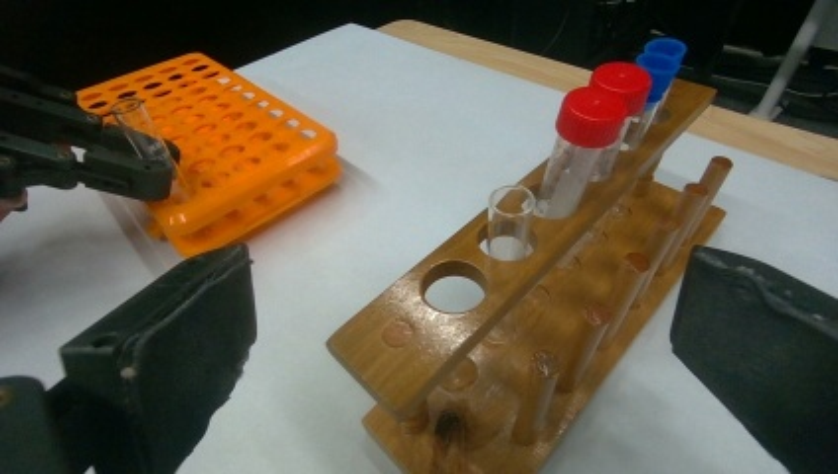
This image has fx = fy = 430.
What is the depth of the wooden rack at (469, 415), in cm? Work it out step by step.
Actual size ≈ 20.9 cm
Edge pixels: (380, 446), (728, 162)
Size in the image = √((728 − 380)² + (446 − 162)²) = 449 px
Distance = focal length × actual size / size in the image = 430 × 20.9 / 449 = 20.0 cm
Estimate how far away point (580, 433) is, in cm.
19.3
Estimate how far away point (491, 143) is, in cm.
36.1
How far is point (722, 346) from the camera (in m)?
0.07
